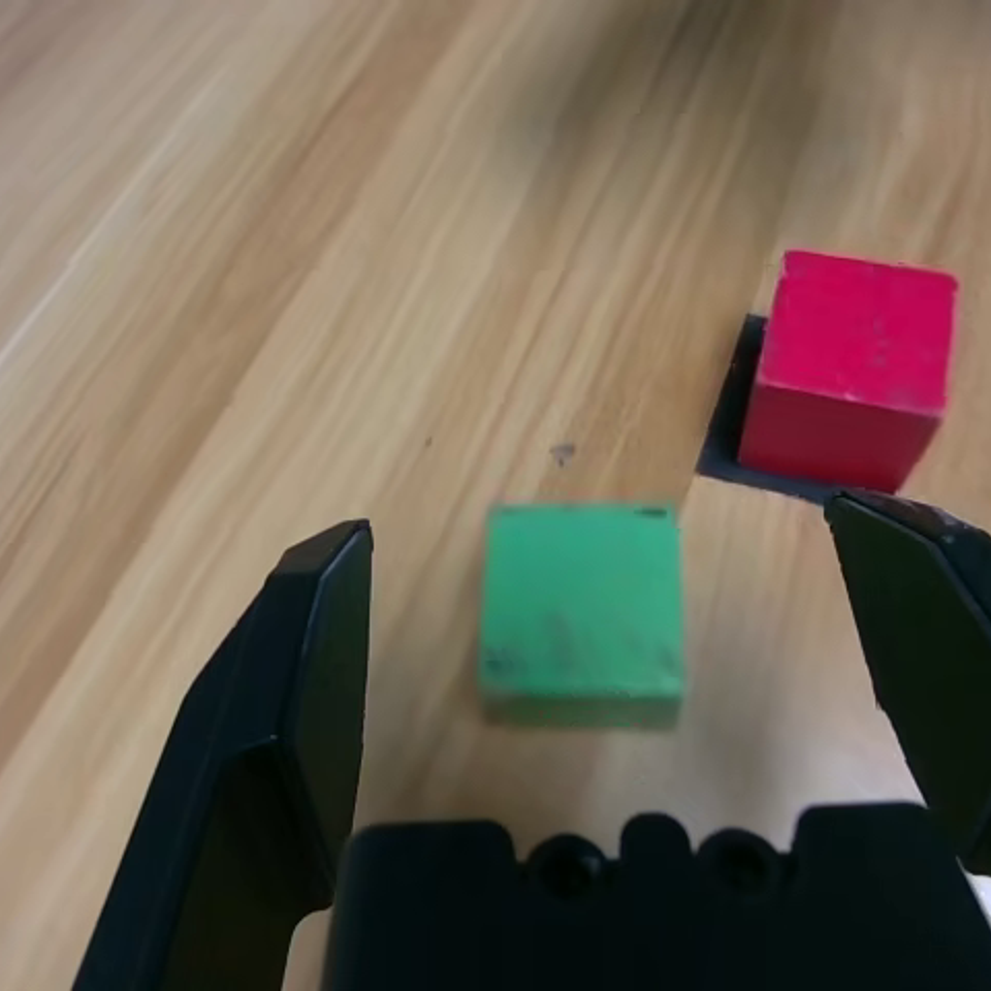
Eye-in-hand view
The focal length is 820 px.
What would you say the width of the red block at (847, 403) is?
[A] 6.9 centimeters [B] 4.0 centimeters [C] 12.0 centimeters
[B]

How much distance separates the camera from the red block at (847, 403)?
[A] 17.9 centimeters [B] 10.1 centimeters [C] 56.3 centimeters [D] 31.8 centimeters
[A]

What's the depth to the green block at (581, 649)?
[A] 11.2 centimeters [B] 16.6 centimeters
[B]

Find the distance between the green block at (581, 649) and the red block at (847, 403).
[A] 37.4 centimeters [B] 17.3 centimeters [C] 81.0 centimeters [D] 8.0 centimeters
[D]

